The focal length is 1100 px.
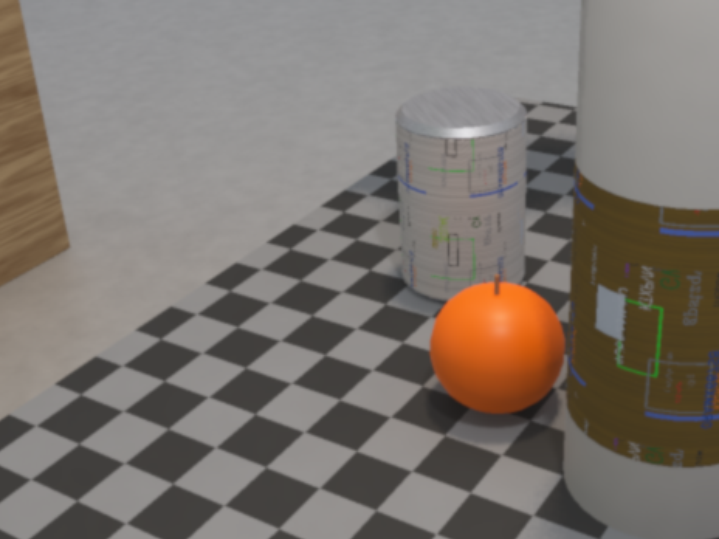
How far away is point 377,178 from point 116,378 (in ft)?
0.935

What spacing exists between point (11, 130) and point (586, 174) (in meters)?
2.114

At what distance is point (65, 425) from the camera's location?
558 mm

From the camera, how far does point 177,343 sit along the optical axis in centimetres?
62.1

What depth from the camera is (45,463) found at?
1.742 ft

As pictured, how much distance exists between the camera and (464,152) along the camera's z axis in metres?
0.588

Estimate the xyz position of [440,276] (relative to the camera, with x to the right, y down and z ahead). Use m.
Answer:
(0.047, 0.004, 0.629)

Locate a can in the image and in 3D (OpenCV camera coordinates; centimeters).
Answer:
[460,189], at (5.6, -4.4, 59.9)

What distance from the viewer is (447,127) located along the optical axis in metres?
0.588

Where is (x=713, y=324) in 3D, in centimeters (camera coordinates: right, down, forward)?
(13.2, 2.1, 40.6)

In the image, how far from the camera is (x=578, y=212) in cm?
42.6

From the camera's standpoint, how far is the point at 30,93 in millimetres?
2360

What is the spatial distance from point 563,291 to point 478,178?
0.097m

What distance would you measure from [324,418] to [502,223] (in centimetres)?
15.6

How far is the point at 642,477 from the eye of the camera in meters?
0.447
